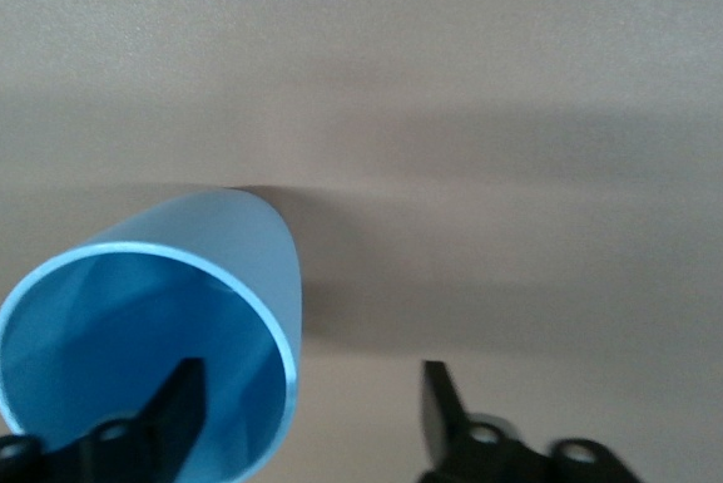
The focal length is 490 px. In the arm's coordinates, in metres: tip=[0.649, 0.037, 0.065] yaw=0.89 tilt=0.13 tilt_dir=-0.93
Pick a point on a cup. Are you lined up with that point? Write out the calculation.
Cup: pixel (74, 345)
Spot straight below the gripper: (329, 296)
Offset right in the image ≈ -0.074 m
Offset up in the image ≈ 0.020 m, after correcting for the viewing angle (in raw pixels, the point is below the landing spot)
Image right, in the arm's axes = (cos(yaw), sin(yaw)) = (cos(0.89), sin(0.89)) = (0.629, 0.777)
Image up, in the arm's axes = (-sin(yaw), cos(yaw)) = (-0.777, 0.629)
Move = offset right × image right + offset up × image up = -0.074 × (0.629, 0.777) + 0.020 × (-0.777, 0.629) = (-0.062, -0.045) m
Target = tip + move = (0.649, 0.037) + (-0.062, -0.045) = (0.587, -0.008) m
Distance to move = √((-0.062)² + (-0.045)²) = 0.077 m
Lined up (within 0.02 m)? 0.077 ≥ 0.02, so no
